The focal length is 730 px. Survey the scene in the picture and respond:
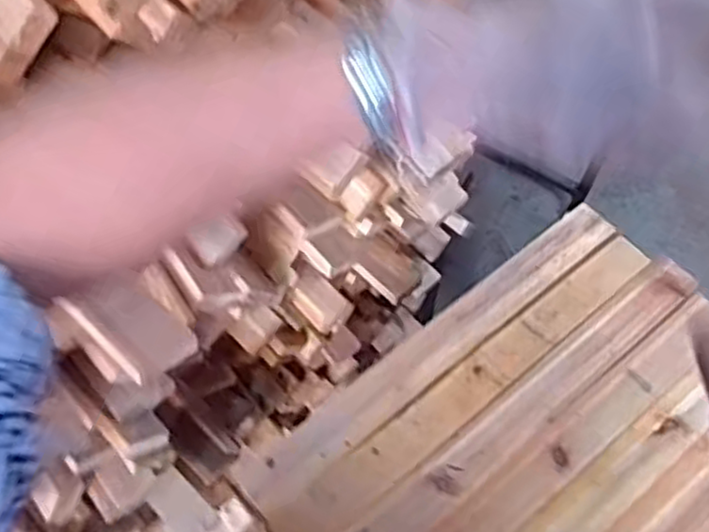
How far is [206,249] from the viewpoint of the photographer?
0.65m

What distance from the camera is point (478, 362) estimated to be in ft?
2.46

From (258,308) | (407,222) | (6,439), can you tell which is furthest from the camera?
(407,222)

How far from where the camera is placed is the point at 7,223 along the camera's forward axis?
252 mm

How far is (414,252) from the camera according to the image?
3.604 feet

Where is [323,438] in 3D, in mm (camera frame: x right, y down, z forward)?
(-30, 166, 702)

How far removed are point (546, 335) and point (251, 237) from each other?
0.33 metres

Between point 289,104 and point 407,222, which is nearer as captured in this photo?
point 289,104

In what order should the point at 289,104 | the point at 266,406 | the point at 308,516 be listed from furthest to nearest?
1. the point at 266,406
2. the point at 308,516
3. the point at 289,104

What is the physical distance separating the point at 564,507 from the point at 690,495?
0.12m

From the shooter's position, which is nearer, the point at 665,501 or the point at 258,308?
the point at 665,501

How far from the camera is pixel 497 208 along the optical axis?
2255mm

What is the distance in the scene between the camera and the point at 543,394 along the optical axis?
0.73 metres

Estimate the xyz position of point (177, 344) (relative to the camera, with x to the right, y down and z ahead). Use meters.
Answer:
(-0.133, 0.059, 0.550)

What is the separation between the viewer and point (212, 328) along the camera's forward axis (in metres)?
0.81

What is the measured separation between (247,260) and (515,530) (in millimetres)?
383

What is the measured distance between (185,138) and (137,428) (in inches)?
20.32

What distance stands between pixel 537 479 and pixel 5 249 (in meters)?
0.56

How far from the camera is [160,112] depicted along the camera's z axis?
266 millimetres

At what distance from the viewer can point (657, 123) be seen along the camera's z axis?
90.56 inches

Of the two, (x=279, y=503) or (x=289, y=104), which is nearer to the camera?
(x=289, y=104)

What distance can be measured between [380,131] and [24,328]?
14.7 cm

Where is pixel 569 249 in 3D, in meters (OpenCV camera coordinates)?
(0.243, -0.019, 0.824)
